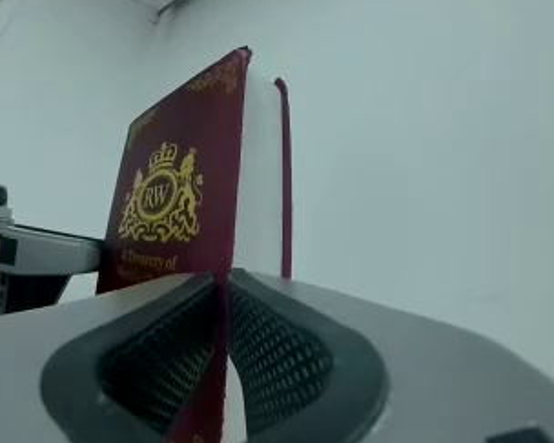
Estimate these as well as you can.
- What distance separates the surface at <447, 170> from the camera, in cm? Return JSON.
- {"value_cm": 65.0}
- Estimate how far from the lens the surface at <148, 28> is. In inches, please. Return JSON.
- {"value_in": 54.7}
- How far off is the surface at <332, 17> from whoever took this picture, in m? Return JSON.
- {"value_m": 0.830}
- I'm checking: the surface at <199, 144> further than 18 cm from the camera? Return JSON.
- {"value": false}
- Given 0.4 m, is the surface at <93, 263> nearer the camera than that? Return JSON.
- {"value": true}
